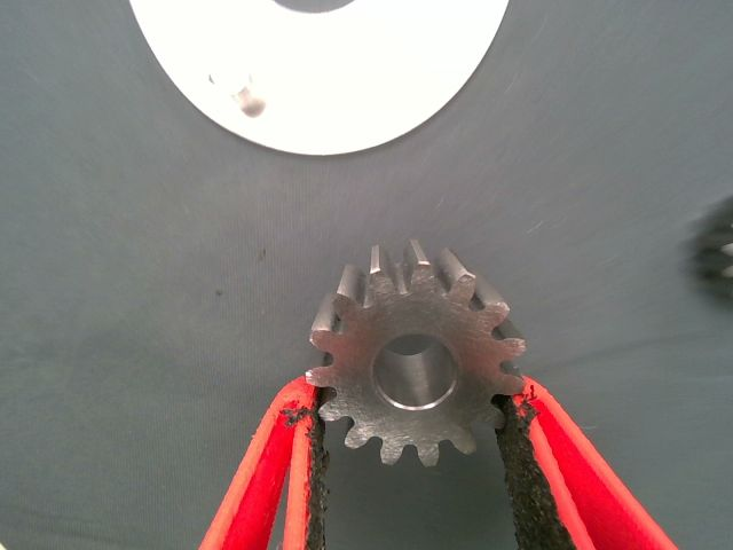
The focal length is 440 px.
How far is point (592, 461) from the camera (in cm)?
6.9
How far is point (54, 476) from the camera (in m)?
0.19
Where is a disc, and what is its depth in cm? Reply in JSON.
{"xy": [345, 79], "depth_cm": 15.3}
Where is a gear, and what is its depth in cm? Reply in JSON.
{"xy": [441, 361], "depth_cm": 9.0}
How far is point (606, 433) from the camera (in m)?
0.18
